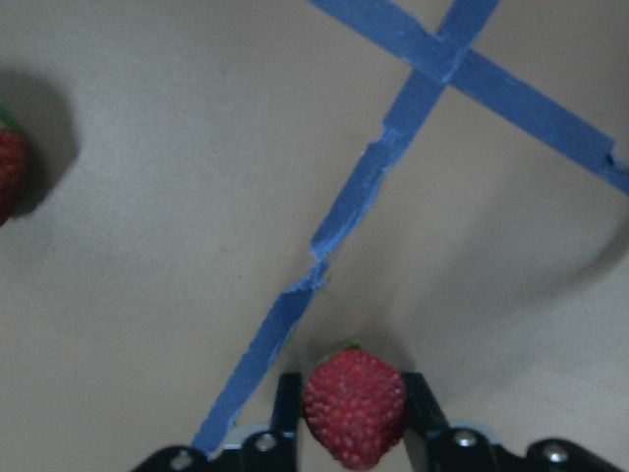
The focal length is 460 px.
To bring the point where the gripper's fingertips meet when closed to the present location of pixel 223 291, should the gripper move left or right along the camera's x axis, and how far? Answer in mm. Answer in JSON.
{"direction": "left", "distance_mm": 40}

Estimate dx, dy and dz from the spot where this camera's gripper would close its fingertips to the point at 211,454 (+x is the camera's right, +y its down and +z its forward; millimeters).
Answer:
(-49, 19, 1)

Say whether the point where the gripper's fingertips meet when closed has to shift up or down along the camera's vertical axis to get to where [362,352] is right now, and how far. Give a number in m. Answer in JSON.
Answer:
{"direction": "up", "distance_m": 0.022}

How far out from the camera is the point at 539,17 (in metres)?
0.11

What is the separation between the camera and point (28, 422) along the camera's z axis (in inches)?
6.11

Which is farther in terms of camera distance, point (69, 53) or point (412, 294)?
point (412, 294)

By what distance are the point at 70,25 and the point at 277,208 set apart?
68 millimetres

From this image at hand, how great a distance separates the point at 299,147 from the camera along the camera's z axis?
12.2cm

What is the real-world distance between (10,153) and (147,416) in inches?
3.72

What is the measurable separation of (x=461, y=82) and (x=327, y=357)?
0.296ft

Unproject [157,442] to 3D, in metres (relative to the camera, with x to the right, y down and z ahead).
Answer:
(-0.055, 0.072, 0.159)

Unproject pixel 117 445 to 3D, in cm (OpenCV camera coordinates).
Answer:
(-7.0, 7.3, 16.0)

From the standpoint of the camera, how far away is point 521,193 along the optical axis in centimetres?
12.7

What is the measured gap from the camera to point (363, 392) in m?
0.13

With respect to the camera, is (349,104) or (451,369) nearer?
(349,104)

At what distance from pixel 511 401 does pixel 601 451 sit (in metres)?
0.04

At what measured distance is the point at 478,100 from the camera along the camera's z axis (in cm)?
11.8

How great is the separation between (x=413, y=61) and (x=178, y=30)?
0.192 feet

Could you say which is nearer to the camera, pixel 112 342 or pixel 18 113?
pixel 18 113

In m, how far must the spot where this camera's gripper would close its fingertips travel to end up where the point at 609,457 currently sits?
0.10

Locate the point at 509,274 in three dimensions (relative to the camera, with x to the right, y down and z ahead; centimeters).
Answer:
(5.8, 1.1, 13.7)

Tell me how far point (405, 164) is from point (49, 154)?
0.10m

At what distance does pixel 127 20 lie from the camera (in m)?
0.11

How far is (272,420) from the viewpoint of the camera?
0.420ft

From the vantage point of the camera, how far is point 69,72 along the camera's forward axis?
0.374 feet
